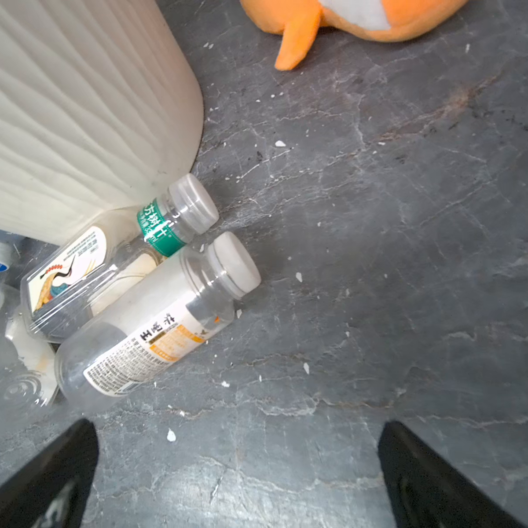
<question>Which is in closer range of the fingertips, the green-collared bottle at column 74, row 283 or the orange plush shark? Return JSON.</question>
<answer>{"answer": "green-collared bottle"}</answer>
